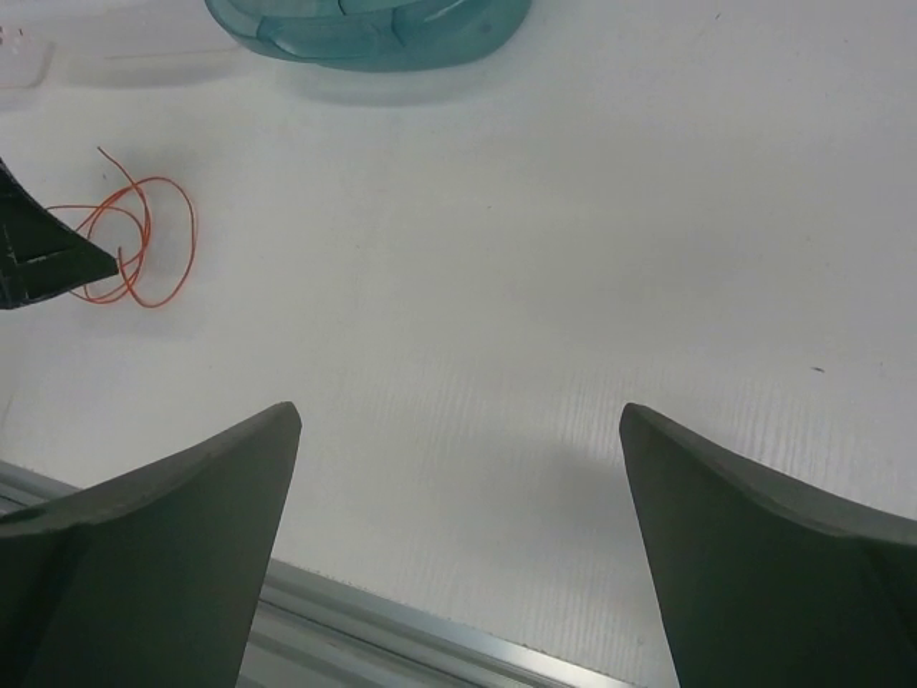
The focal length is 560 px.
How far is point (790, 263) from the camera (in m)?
0.30
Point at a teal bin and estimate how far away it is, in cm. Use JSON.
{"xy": [346, 35], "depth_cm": 34.0}
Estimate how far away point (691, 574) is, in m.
0.10
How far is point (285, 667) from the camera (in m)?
0.37
